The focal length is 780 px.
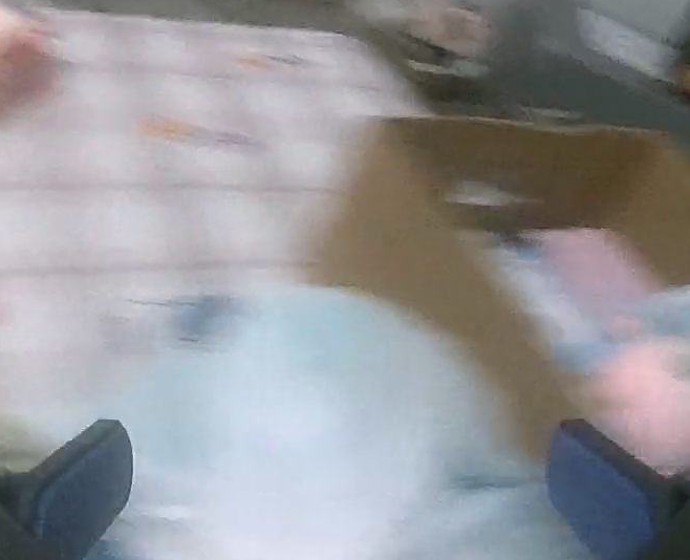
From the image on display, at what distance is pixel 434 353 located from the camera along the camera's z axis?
313mm

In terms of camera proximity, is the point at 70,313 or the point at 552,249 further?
the point at 552,249

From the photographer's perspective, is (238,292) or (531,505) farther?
(238,292)

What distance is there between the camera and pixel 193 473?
27.6 cm

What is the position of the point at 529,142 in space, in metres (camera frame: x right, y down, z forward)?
(0.124, -0.092, 0.509)

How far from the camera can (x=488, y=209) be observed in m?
0.536

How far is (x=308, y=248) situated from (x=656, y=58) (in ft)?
3.569

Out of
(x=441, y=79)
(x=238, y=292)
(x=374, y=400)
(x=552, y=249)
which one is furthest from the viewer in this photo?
(x=441, y=79)

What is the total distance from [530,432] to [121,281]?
0.770 feet

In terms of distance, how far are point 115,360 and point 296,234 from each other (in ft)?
0.537

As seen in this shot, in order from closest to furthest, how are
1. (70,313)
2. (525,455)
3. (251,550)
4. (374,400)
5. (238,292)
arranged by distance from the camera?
(251,550) < (374,400) < (525,455) < (70,313) < (238,292)

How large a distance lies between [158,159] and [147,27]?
0.182m

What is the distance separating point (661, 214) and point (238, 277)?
13.31 inches

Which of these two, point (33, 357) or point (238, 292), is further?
point (238, 292)

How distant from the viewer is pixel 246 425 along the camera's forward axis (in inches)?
11.07

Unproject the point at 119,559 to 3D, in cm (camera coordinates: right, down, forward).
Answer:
(-8.4, 10.5, 27.2)

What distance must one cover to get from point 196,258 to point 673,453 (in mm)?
303

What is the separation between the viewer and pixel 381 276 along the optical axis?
0.417 meters

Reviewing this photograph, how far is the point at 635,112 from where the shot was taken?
1196 millimetres

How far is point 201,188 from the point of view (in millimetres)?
507

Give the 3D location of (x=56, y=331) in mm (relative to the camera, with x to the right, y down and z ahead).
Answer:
(-149, 28, 384)

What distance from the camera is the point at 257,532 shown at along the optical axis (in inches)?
10.04

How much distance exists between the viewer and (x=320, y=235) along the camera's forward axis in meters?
0.461
